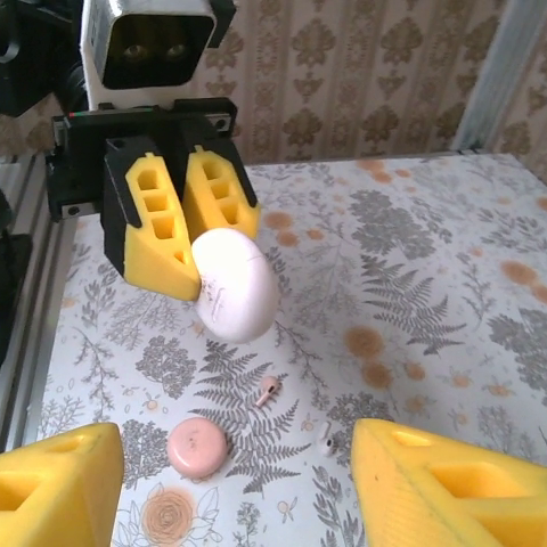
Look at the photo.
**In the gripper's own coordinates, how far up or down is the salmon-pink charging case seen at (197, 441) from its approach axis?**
down: 20.9 centimetres

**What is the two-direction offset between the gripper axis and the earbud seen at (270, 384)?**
right: 3.7 centimetres, then down: 19.9 centimetres

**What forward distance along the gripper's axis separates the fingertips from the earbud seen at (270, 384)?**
about 26.3 centimetres

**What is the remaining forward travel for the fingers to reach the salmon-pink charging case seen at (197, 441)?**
about 20.4 centimetres

